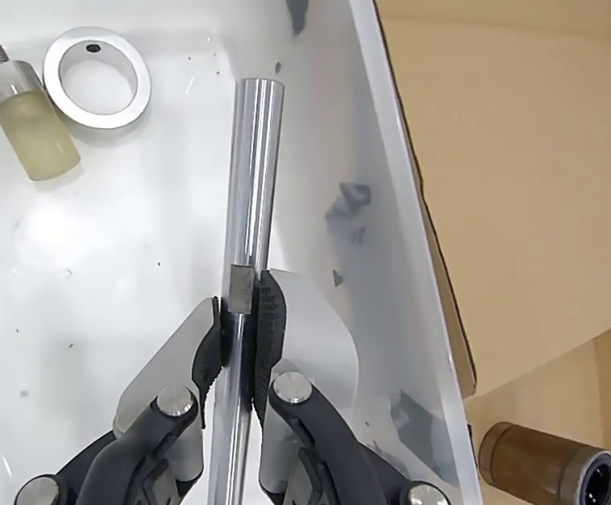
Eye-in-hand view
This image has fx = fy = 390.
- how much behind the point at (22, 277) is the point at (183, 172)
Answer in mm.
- 42 millimetres.
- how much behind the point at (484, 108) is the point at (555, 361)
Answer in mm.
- 87 millimetres.
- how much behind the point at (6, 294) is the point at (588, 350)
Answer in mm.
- 204 millimetres.
